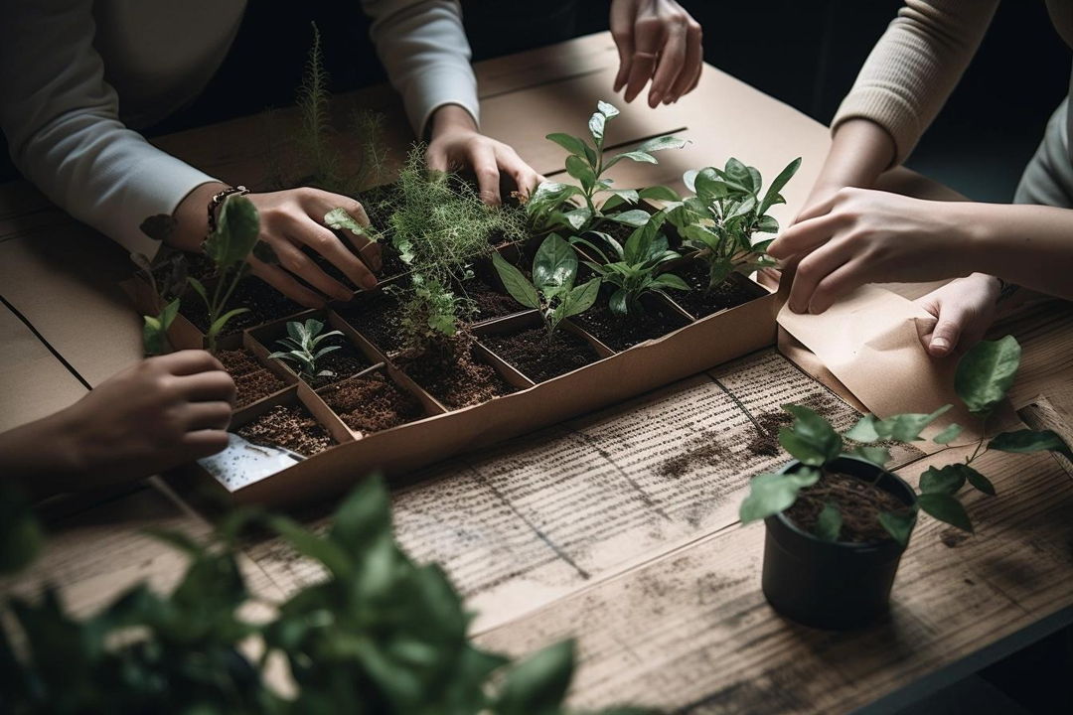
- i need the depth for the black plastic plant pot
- Seen from the camera, the black plastic plant pot lies at a depth of 3 ft.
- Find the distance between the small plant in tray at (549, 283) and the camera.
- The range from the camera to the small plant in tray at (549, 283) is 4 ft.
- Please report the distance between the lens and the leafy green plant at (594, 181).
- The camera sees the leafy green plant at (594, 181) at a depth of 4 ft.
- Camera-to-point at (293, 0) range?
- In camera coordinates, the point at (293, 0) has a depth of 5 ft.
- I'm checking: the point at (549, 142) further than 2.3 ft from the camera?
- Yes
